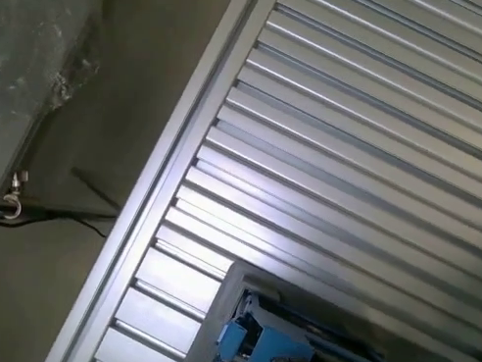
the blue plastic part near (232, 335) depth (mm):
176
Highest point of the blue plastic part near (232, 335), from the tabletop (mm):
164
